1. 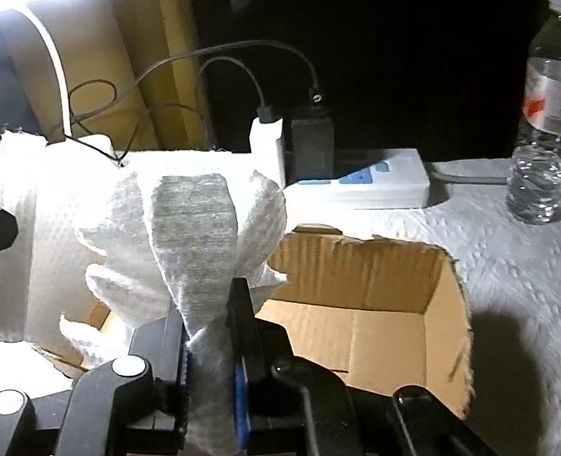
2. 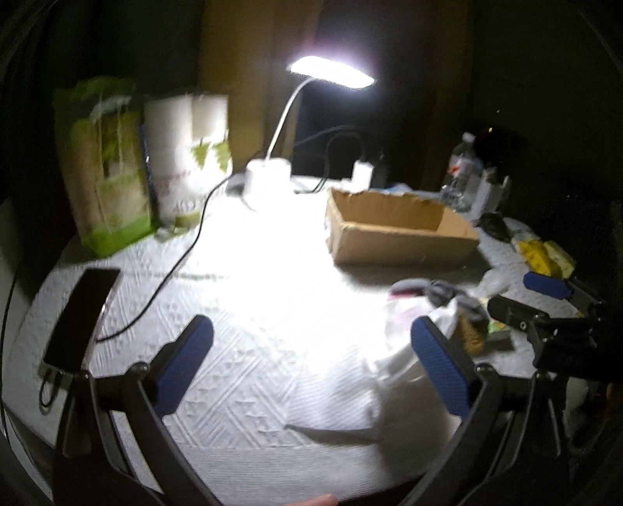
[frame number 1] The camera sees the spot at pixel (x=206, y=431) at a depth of 8.8 cm.
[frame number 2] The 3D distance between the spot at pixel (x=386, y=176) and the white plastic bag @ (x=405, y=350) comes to 45.0 cm.
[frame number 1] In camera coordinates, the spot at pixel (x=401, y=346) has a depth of 27.3 cm.
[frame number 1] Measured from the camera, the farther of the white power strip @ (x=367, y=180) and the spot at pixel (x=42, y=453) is the white power strip @ (x=367, y=180).
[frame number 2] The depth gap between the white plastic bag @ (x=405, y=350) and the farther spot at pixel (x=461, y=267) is 21.8 cm.
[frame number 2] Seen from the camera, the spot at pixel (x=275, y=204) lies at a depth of 43.8 cm.
